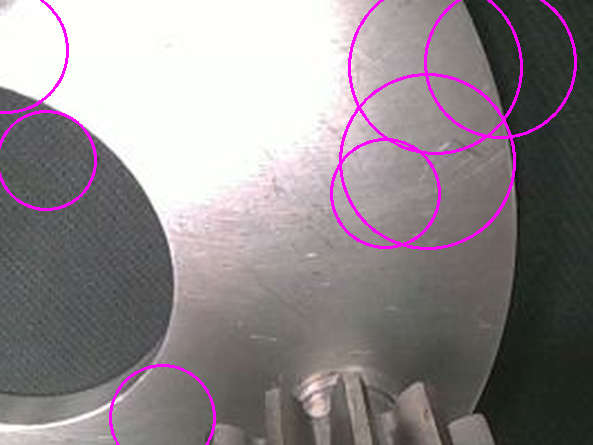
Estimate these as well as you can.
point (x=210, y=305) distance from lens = 4 inches
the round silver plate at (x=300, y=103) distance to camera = 4 inches
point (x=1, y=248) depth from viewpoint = 5 inches
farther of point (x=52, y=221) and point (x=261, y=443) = point (x=52, y=221)
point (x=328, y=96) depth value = 4 inches
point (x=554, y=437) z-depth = 5 inches
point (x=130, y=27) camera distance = 4 inches
